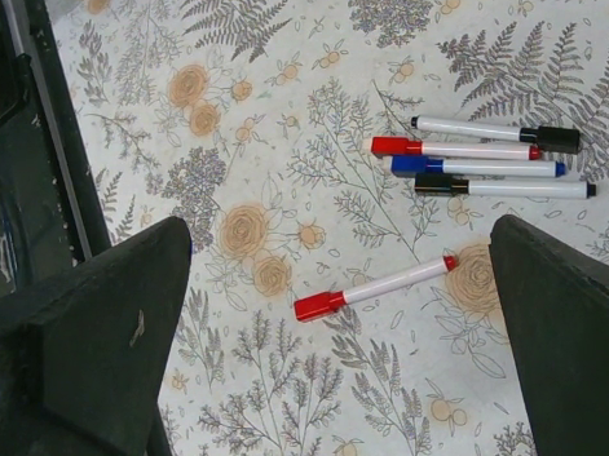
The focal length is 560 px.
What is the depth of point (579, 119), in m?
0.337
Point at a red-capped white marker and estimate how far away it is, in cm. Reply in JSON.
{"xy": [323, 302], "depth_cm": 35.2}
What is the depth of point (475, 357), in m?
0.315
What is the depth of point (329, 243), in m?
0.374
